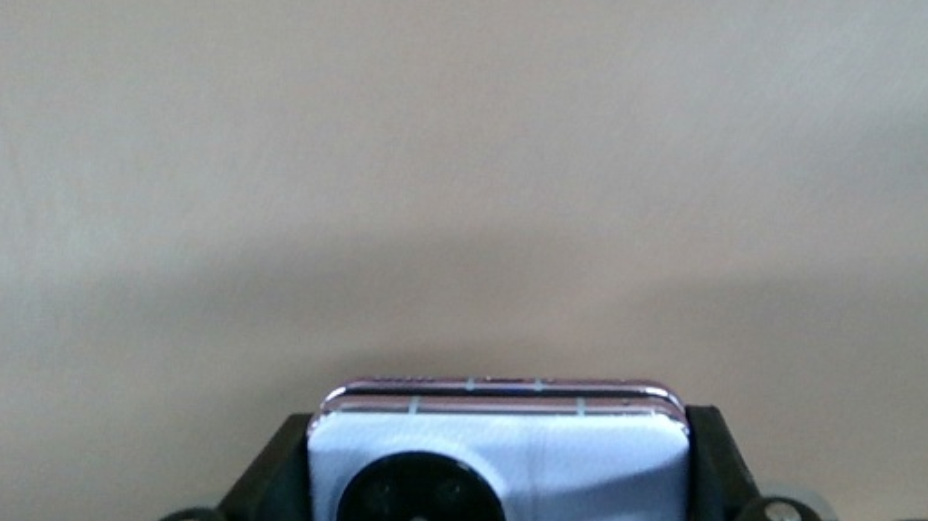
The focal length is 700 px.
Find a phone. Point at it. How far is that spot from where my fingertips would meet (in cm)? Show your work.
Where the fingertips would meet: at (504, 429), depth ≈ 16.4 cm
Phone: at (467, 492), depth ≈ 12.7 cm
Ahead = object depth - fingertip depth = 12.7 - 16.4 = -3.7 cm
Right of the fingertips ≈ -0.4 cm
Down from the fingertips ≈ -0.2 cm
Distance = √(ahead² + right² + down²) = √((-3.7)² + (-0.4)² + (-0.2)²) = 3.7 cm
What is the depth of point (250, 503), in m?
0.116
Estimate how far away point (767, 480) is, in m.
0.266
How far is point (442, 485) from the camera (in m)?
0.127
